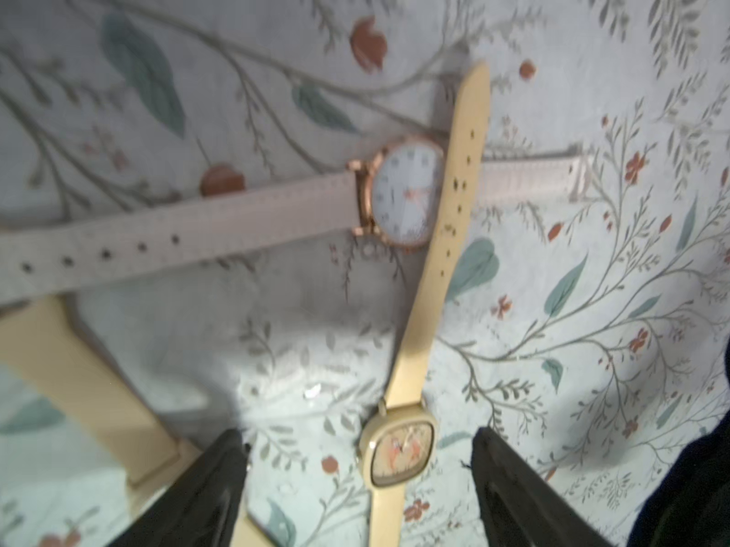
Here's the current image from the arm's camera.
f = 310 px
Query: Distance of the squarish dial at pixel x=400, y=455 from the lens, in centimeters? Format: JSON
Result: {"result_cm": 12.9}
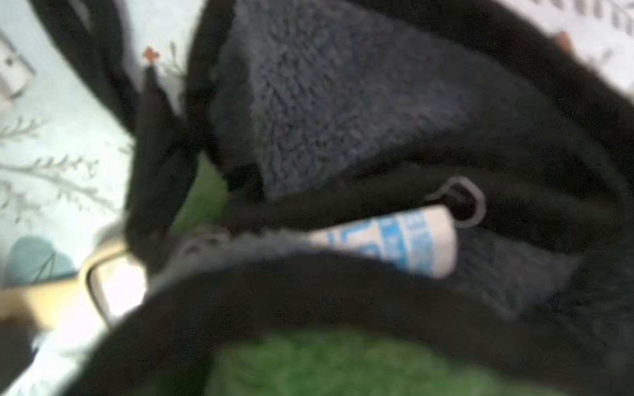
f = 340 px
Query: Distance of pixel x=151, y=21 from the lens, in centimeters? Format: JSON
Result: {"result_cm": 9.0}
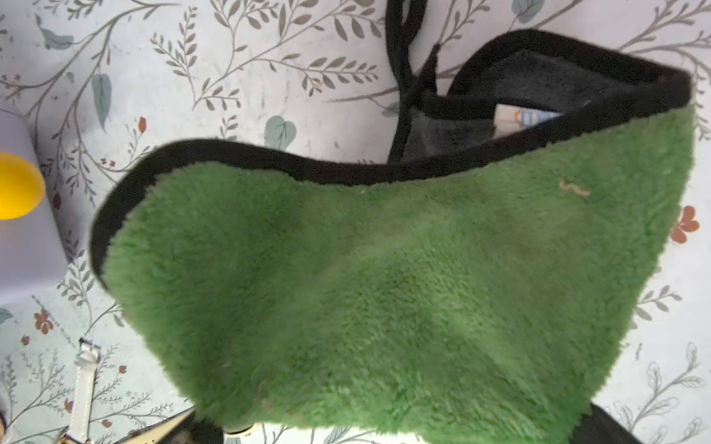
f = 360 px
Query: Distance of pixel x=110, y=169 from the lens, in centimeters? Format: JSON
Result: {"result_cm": 24.9}
